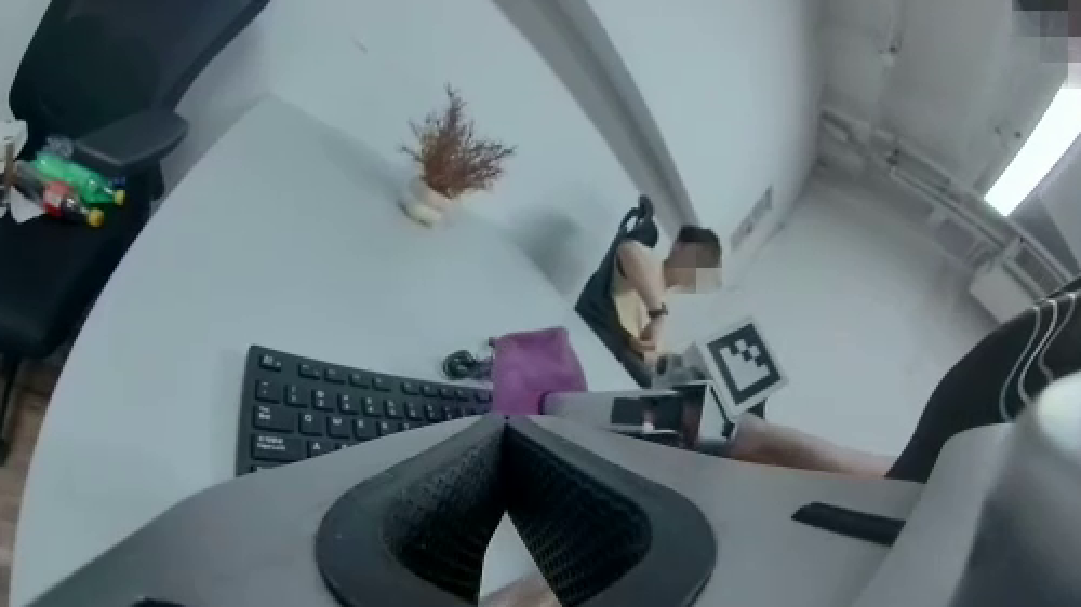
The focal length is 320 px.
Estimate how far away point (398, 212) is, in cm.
66.1
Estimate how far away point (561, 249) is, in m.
1.55
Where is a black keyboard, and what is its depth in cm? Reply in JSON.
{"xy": [303, 407], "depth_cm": 18.2}
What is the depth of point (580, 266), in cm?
171.5
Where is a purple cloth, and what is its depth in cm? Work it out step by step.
Pixel: (535, 363)
Opposite edges: (493, 377), (579, 365)
Size in pixels = √((579 - 493)² + (377 - 365)²) = 87 px
Physical size ≈ 7.7 cm
Distance = focal length × physical size / size in pixels = 320 × 7.7 / 87 = 28.3 cm
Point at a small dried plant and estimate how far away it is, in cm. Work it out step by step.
Pixel: (457, 165)
Opposite edges: (425, 121), (490, 186)
Size in pixels = √((490 - 425)² + (186 - 121)²) = 92 px
Physical size ≈ 20.9 cm
Distance = focal length × physical size / size in pixels = 320 × 20.9 / 92 = 72.7 cm
